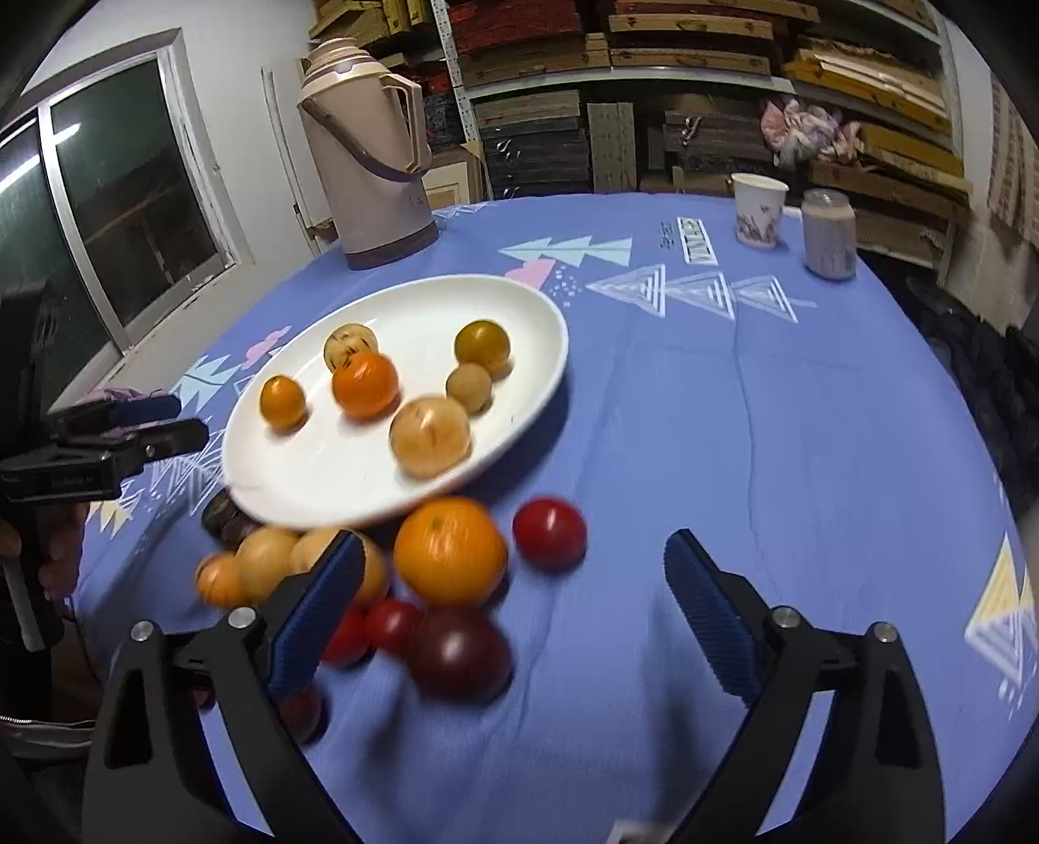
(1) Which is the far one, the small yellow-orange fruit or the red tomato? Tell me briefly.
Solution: The small yellow-orange fruit is further.
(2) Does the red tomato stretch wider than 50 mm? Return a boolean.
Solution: false
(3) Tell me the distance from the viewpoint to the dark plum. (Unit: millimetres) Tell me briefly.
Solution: The depth is 120 mm.
